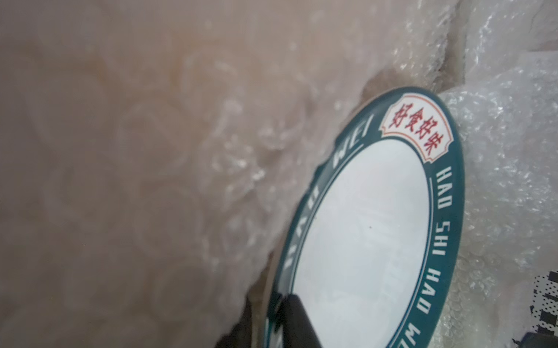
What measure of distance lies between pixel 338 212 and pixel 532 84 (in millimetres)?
157

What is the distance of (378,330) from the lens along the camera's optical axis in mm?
171

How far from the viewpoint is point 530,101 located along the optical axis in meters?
0.169

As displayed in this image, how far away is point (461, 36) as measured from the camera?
17.2cm

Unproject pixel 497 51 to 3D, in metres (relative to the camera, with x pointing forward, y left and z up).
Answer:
(0.169, -0.142, 0.075)

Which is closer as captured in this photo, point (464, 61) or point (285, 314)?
point (285, 314)

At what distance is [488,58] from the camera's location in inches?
6.79

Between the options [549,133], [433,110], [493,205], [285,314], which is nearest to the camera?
[285,314]

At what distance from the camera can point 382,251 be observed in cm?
16.1

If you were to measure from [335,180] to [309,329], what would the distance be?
0.058 meters

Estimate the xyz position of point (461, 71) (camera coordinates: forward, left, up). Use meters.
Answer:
(0.179, -0.126, 0.067)

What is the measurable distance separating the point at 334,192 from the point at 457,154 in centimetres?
11.6

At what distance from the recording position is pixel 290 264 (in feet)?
0.335

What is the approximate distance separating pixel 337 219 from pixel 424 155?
0.082 metres

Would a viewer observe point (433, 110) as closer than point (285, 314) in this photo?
No

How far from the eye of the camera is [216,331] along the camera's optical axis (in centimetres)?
9.2

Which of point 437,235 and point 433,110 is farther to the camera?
point 437,235

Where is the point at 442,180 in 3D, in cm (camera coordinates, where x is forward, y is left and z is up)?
(18.1, -11.4, -0.4)

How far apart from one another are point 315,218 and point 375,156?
0.048 m

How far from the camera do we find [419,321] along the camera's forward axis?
0.627ft

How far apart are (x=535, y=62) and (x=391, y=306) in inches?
6.82

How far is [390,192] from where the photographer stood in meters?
0.154

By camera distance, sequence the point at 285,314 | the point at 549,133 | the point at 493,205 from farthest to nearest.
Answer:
the point at 493,205 > the point at 549,133 > the point at 285,314
